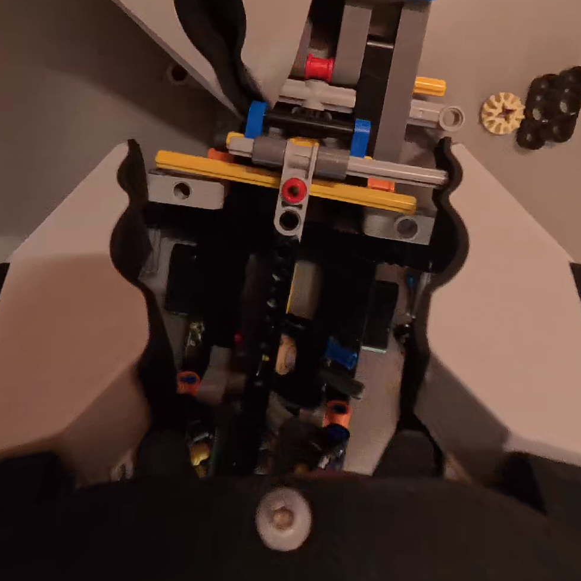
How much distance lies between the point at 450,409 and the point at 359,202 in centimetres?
6.4

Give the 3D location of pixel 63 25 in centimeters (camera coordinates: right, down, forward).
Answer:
(-6.9, -8.0, 13.2)

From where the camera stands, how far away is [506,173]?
0.491 ft

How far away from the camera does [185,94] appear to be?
140mm

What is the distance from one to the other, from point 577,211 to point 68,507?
0.524 ft

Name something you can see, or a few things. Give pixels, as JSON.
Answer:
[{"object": "lego build", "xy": [300, 235]}]

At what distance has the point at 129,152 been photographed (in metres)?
0.12

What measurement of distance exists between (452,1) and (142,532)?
14.8 centimetres

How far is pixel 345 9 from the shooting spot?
121 millimetres

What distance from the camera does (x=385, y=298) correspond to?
153 millimetres

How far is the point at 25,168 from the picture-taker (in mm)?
148

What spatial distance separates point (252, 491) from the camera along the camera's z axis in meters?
0.06

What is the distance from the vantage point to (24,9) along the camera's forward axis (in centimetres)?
13.0

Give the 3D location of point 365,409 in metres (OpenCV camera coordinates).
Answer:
(0.026, 0.039, 0.180)
